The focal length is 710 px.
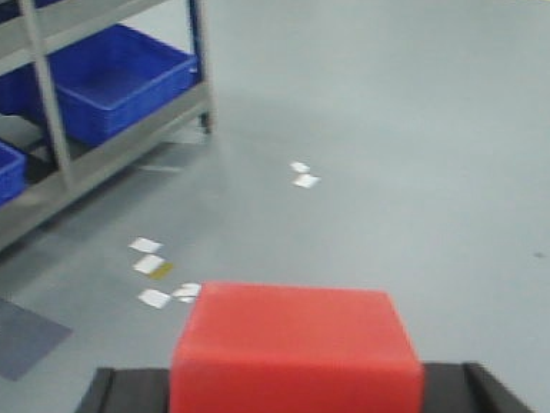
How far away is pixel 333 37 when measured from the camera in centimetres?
297.2

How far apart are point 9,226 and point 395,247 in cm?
90.3

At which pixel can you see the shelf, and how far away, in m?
(32, 46), 1.622 m

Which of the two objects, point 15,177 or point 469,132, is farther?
point 469,132

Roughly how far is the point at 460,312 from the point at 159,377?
62.97 inches

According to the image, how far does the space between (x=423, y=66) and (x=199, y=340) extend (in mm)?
2620

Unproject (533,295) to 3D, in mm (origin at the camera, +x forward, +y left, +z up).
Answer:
(1653, -602, -207)

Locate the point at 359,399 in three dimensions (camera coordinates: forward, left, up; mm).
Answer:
(94, -11, -26)

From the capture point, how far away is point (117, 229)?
6.037ft

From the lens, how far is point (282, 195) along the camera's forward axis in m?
1.979

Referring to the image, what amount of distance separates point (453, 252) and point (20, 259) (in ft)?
3.406

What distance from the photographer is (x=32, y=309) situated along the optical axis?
1.574 meters

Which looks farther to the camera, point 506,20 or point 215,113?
point 506,20

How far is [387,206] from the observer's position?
6.251ft

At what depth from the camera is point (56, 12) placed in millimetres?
1682

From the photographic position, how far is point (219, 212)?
193.0 centimetres

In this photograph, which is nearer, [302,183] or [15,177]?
[15,177]

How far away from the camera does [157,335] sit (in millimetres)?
1633
